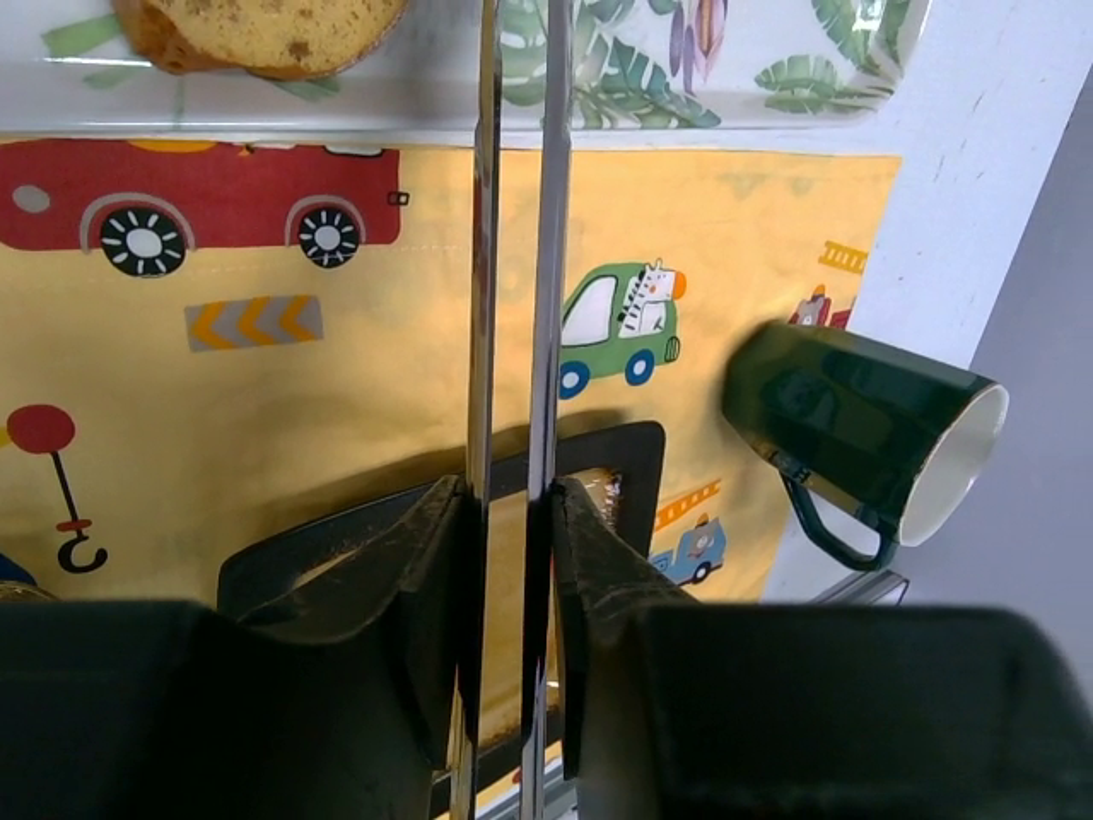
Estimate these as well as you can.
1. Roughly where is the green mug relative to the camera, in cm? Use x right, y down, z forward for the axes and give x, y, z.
[14.8, 0.4, 29.2]
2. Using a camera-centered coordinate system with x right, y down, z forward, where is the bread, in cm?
[-5.6, -8.2, 14.4]
